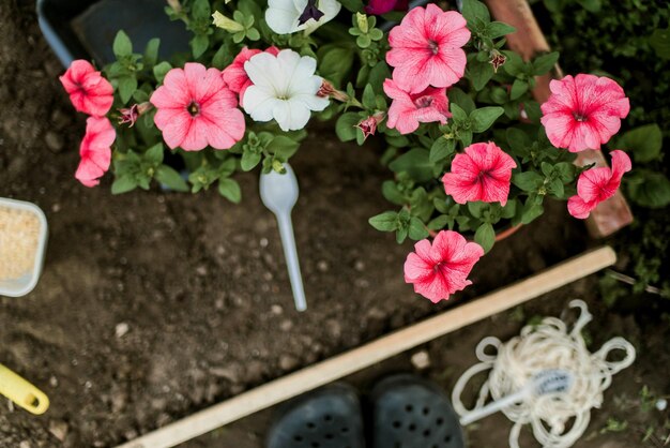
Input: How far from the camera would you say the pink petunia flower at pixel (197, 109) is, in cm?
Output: It's about 91.4 cm away.
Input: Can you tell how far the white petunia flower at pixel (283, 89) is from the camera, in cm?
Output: Looks like 90.8 cm.
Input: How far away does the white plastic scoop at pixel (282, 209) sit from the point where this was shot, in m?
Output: I'd estimate 1.142 m.
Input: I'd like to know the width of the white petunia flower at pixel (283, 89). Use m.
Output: I'd put it at 0.074 m.
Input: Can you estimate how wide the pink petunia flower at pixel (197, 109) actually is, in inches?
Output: That'd be about 3.1 in.
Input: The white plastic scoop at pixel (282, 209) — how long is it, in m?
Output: I'd put the white plastic scoop at pixel (282, 209) at 0.146 m.
